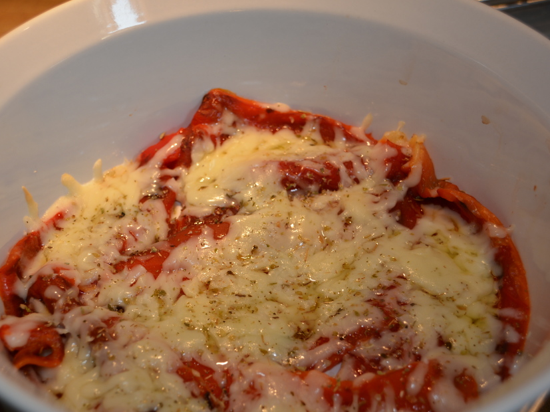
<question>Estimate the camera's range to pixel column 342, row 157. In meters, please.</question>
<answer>0.301</answer>
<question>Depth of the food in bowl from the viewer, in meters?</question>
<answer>0.265</answer>
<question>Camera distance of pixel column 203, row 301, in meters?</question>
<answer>0.258</answer>
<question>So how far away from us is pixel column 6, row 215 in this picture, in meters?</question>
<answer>0.277</answer>
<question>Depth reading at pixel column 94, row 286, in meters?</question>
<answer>0.265</answer>
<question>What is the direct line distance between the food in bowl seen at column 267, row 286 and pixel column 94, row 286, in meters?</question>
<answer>0.058</answer>
